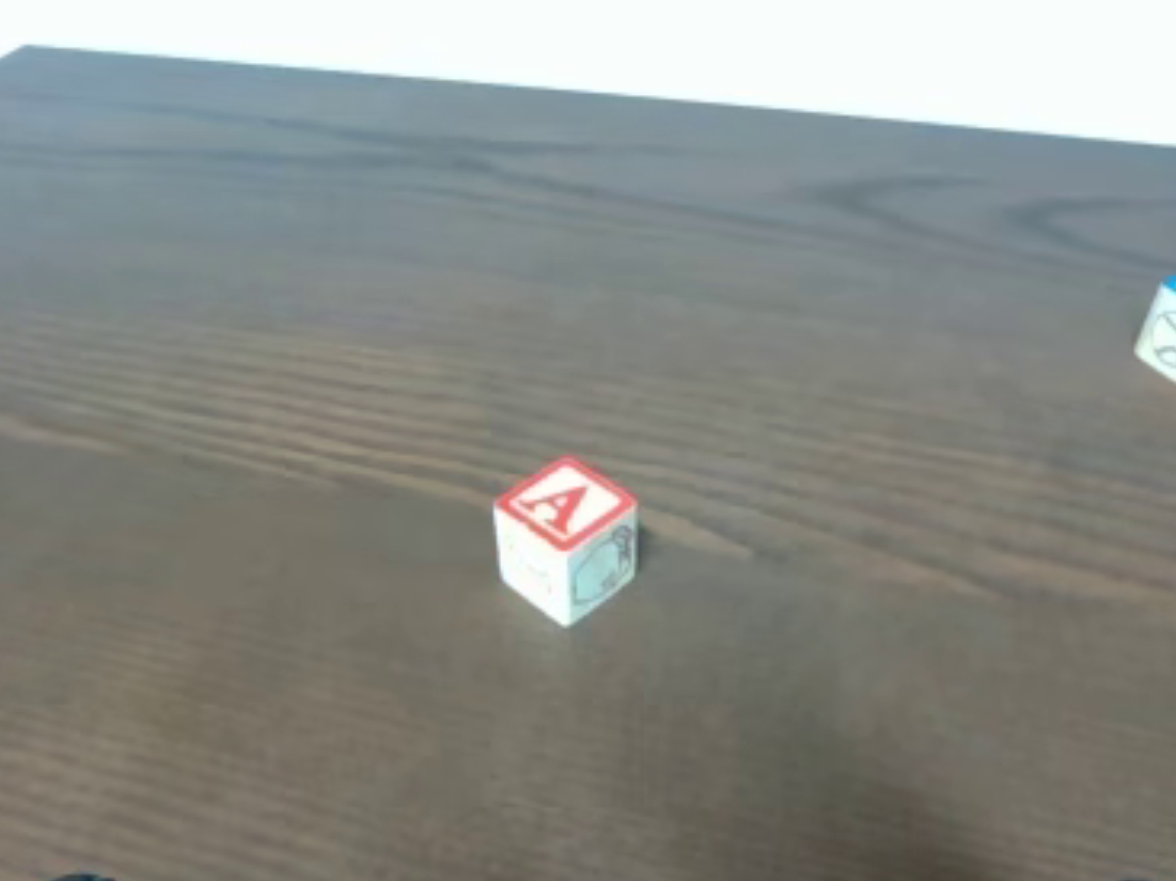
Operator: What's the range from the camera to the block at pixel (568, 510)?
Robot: 11.3 inches
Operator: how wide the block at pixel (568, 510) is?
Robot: 1.6 inches
